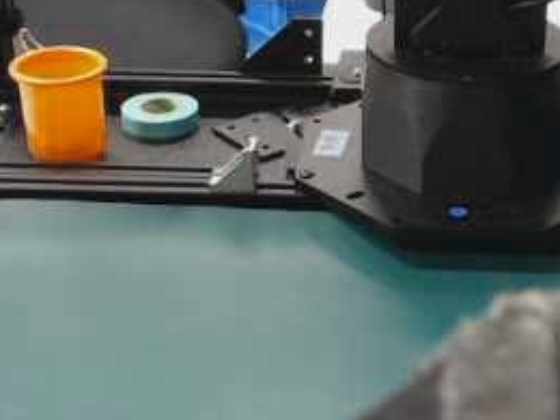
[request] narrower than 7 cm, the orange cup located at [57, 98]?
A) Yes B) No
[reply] A) Yes
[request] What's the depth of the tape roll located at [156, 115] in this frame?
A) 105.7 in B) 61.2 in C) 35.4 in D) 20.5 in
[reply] C) 35.4 in
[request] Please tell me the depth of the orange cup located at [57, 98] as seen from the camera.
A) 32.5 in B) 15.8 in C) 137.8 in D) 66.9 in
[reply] A) 32.5 in
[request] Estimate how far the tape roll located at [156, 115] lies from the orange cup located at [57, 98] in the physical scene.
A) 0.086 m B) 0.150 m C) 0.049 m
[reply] A) 0.086 m
